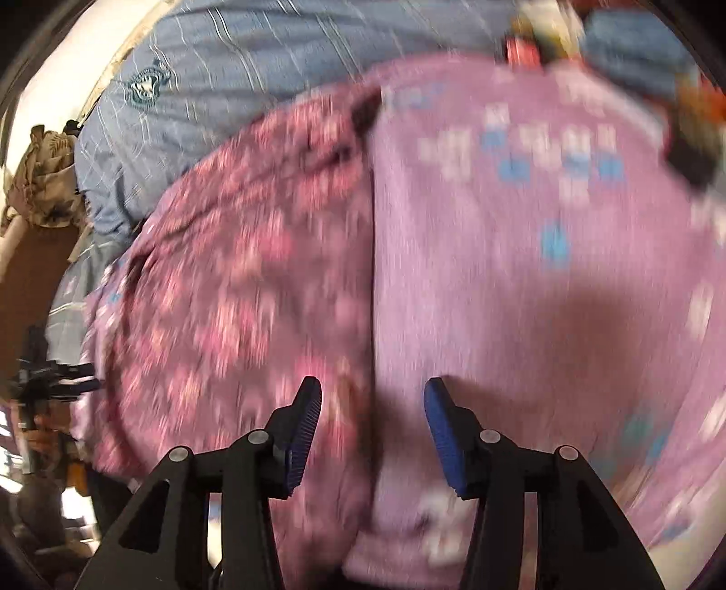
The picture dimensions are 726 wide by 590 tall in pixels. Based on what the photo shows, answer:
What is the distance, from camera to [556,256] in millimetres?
115

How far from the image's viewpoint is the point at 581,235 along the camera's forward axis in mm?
110

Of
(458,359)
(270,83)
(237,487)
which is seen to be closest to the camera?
(237,487)

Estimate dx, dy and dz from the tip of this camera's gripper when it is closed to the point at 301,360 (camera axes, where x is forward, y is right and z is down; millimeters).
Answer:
(29, -40, -7)

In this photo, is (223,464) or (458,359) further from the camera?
(458,359)

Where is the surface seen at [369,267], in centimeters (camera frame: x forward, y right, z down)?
(17.0, 0.1, -2.6)

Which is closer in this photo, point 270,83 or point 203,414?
point 203,414

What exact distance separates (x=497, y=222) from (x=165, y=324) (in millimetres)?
325

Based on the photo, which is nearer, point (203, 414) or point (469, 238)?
point (469, 238)

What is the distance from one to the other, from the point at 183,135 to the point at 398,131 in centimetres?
49.3

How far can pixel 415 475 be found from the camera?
4.52 inches

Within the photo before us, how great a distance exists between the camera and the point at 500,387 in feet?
0.36

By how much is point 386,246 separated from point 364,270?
20 mm

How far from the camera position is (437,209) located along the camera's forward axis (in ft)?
0.51

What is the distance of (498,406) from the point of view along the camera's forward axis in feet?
0.35

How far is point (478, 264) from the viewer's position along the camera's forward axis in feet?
0.44

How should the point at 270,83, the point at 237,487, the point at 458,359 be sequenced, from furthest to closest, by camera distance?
the point at 270,83, the point at 458,359, the point at 237,487

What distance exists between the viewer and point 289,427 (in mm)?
85

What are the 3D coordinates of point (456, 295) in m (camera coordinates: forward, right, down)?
(0.135, 0.044, -0.007)

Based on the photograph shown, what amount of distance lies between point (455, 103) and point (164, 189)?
25.30 inches

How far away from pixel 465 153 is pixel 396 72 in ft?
0.74

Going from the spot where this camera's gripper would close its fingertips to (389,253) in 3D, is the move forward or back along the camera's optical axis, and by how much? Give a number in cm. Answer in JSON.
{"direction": "forward", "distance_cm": 3.5}

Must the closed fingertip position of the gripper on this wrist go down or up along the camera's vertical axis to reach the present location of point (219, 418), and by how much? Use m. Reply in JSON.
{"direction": "down", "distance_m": 0.041}

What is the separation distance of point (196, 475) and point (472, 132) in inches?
9.58

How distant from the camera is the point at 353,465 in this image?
127 millimetres

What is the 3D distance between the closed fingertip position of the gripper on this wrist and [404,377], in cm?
1.9

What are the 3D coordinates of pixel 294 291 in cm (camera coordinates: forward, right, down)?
(18.0, -4.8, -1.2)
